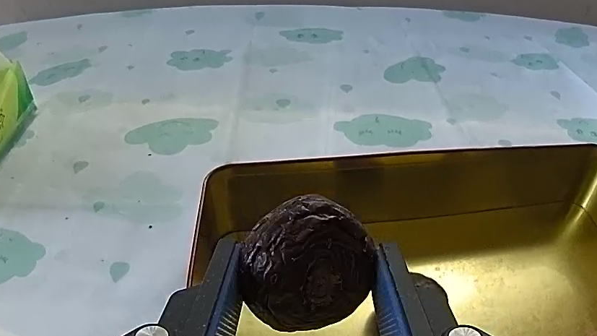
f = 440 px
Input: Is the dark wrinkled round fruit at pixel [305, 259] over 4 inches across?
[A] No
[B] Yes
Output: [A]
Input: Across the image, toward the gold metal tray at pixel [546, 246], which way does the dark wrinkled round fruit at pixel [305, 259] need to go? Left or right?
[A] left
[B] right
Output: [B]
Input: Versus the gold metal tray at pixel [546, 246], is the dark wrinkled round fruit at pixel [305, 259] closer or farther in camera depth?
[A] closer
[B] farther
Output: [A]
